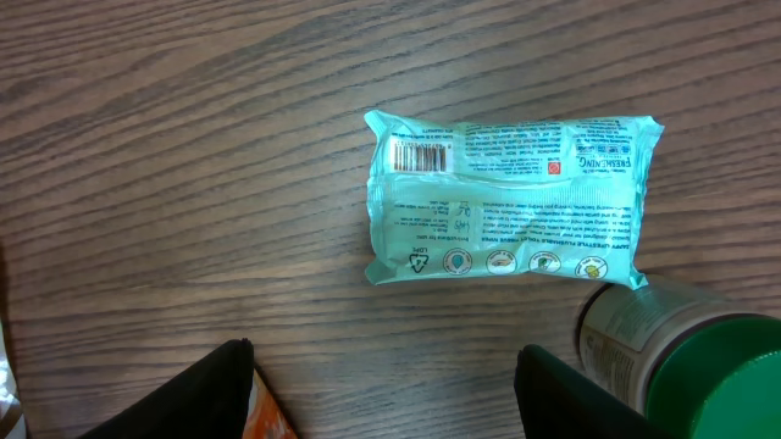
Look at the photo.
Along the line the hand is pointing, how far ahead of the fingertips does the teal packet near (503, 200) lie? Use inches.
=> 3.6 inches along the approach axis.
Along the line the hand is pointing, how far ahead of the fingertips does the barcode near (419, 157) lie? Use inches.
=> 4.1 inches along the approach axis.
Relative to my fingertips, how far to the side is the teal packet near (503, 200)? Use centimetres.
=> My estimate is 5.1 centimetres right.
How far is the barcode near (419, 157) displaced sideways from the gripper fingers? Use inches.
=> For the barcode near (419, 157): 0.5 inches right.
